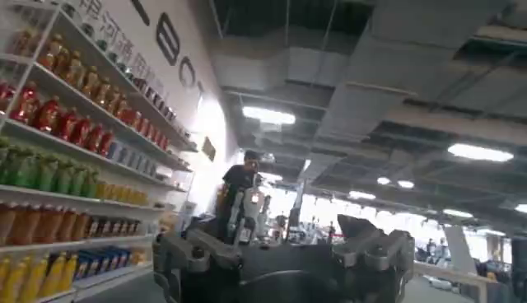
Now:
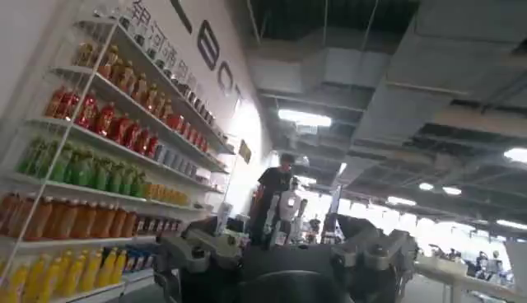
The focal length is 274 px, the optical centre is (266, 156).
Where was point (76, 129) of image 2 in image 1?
[12, 124]
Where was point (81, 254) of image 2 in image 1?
[22, 262]
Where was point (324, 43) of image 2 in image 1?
[287, 41]
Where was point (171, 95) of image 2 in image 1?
[126, 90]
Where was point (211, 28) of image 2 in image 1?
[170, 21]
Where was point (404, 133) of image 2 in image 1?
[363, 131]
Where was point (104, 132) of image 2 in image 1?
[47, 128]
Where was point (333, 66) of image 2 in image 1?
[296, 64]
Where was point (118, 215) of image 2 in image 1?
[68, 217]
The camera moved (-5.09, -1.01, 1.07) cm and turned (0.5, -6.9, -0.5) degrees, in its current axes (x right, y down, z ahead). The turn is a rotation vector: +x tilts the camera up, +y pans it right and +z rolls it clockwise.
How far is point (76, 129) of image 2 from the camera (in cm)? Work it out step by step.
Same point in image 1: (12, 124)
Lens distortion: small
Corrected for the turn = (12, 124) rotated by (-0.5, 6.9, 0.5) degrees = (68, 127)
Parallax in x = 68 - 76 = -8 px, too small to triangulate
Depth ≈ 149.5 cm
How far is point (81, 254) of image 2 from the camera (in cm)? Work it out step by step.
Same point in image 1: (22, 262)
Lens distortion: small
Corrected for the turn = (22, 262) rotated by (-0.5, 6.9, 0.5) degrees = (74, 253)
Parallax in x = 74 - 81 = -7 px, too small to triangulate
Depth ≈ 174.0 cm
